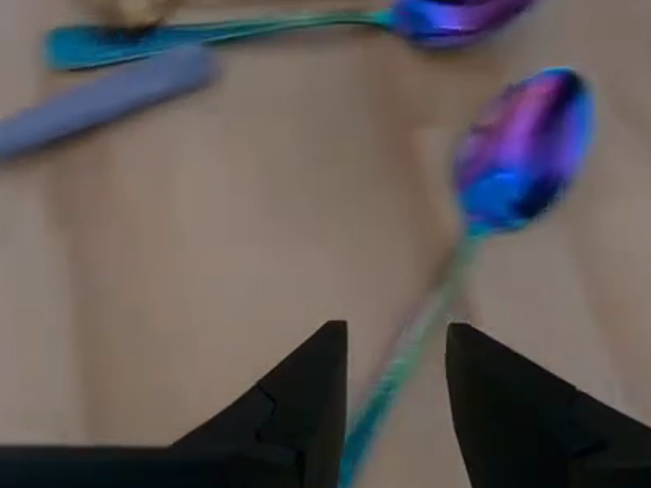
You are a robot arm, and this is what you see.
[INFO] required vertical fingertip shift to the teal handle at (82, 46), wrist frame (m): 0.064 up
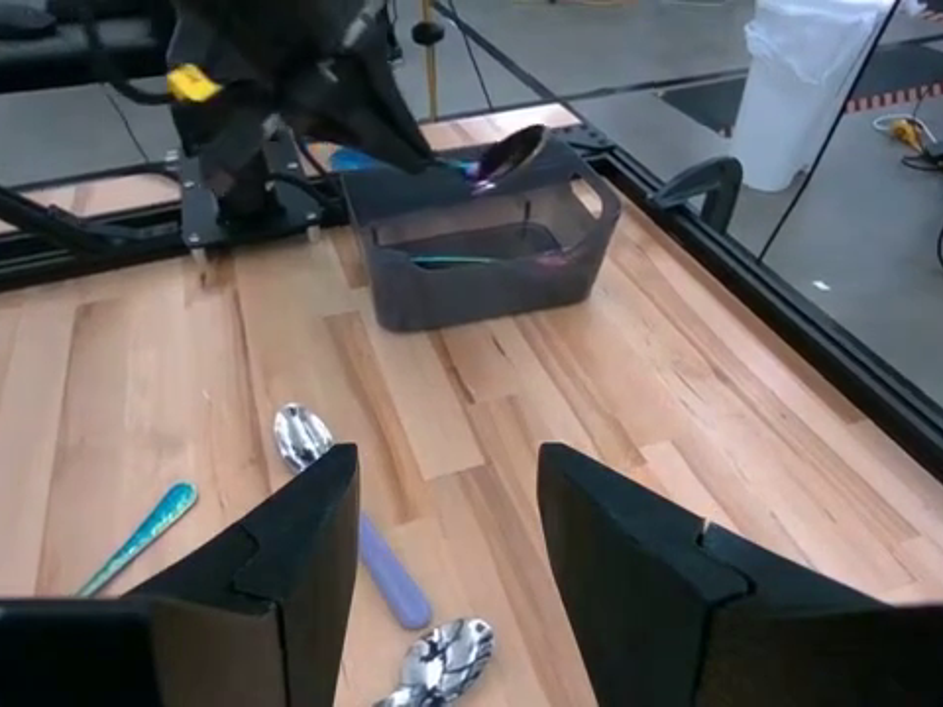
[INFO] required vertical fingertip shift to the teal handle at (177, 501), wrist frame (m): 0.166 down
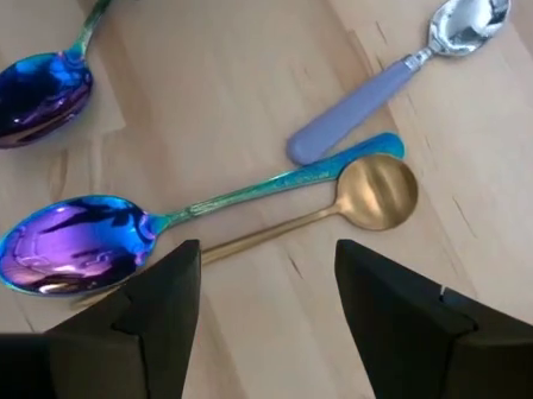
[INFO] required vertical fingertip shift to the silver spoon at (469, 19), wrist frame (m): 0.069 up
